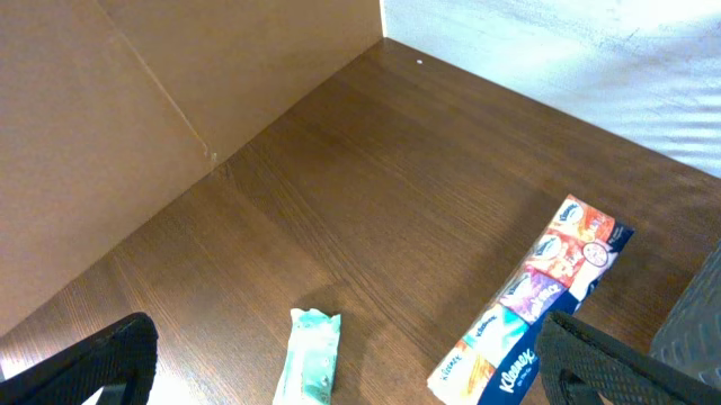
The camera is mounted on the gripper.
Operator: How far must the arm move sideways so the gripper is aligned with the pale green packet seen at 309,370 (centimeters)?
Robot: 5.4 to the left
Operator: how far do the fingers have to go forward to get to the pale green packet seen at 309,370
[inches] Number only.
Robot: 7.7
